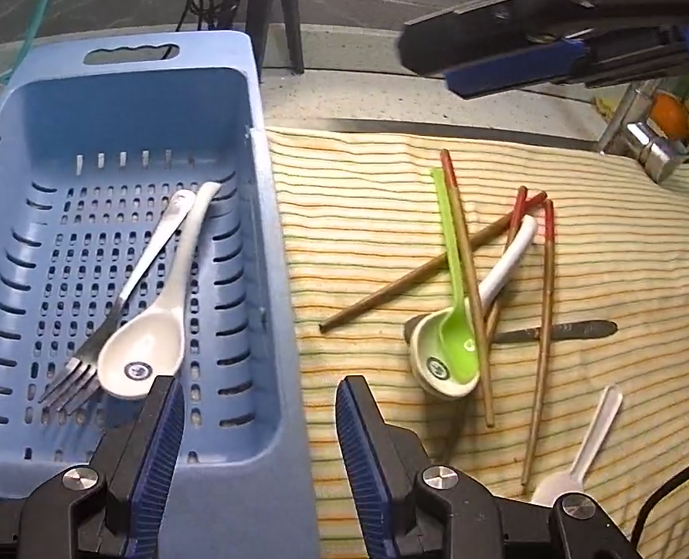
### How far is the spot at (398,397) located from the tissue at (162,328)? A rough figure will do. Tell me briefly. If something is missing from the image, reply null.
null

### At which pixel can you see a white ceramic spoon, and how far away, in millimetres? If something is missing from the image, reply null.
(145,347), 226 mm

### Is a metal fork visible?
yes

